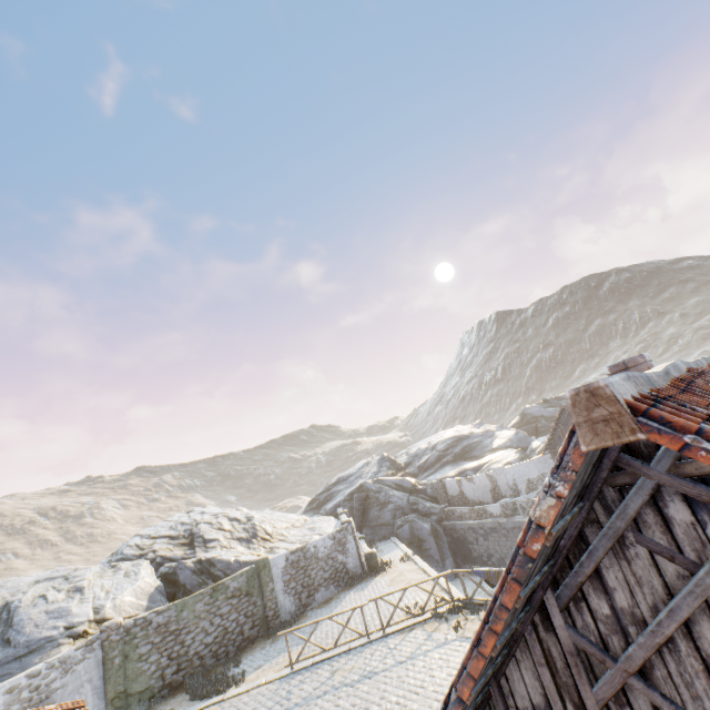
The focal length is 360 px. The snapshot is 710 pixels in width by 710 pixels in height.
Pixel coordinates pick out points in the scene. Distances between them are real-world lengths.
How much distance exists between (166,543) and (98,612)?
366 inches

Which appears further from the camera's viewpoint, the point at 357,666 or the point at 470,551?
the point at 470,551

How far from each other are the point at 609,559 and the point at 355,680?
40.6 feet

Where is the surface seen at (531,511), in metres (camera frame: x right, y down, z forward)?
(1.07, 0.95, 2.15)

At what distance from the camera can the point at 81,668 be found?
12.7 meters

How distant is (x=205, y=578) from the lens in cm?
1858

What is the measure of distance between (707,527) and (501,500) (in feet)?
82.3

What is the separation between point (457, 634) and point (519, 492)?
51.3 feet

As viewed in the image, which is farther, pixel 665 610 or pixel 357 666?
pixel 357 666

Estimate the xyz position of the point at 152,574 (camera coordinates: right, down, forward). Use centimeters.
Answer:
(-1082, 1171, 1897)

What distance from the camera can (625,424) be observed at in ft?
5.77

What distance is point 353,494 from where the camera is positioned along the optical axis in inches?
1313

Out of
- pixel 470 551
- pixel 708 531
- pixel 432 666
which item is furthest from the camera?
pixel 470 551

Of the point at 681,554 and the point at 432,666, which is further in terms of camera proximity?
the point at 432,666

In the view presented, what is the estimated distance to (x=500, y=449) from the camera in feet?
123

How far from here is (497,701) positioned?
2.94 metres

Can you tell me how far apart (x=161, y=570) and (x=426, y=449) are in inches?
1187

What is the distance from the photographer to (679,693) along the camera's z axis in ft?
7.02

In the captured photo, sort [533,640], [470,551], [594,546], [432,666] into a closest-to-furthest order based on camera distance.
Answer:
[594,546], [533,640], [432,666], [470,551]

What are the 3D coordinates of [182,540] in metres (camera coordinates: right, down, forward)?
(-11.88, 12.80, 24.45)

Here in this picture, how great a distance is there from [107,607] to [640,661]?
65.7 feet

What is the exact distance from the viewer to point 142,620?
14289 millimetres

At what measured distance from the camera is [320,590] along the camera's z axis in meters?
19.1
